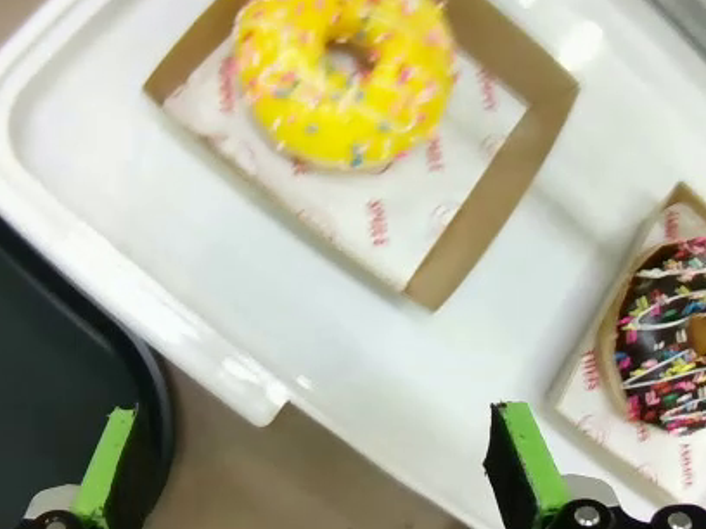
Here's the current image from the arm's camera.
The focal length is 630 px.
1. Give me the depth of the dark pink-sprinkled donut located at 689,332.
A) 52.3cm B) 24.7cm C) 11.6cm
B
2. At what distance from the camera does the spot at pixel 554,280 appear?
A) 13.7cm B) 7.3cm C) 25.7cm
C
3. Estimate the camera's range to the spot at pixel 689,310.
A) 12.6cm B) 24.4cm
B
4. i need the depth for the spot at pixel 357,306
A) 39.8cm B) 24.9cm
B
